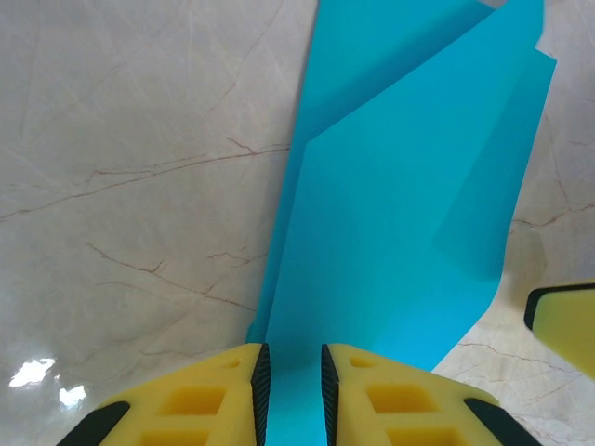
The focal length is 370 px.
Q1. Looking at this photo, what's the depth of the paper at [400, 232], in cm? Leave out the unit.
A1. 11.5

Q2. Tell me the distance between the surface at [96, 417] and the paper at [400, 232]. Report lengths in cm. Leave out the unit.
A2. 9.1

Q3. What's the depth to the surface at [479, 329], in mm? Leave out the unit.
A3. 141

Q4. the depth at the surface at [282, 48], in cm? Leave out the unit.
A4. 9.4

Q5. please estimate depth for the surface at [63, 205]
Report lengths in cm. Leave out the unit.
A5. 8.2

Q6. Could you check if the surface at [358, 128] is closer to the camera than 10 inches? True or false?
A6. True.

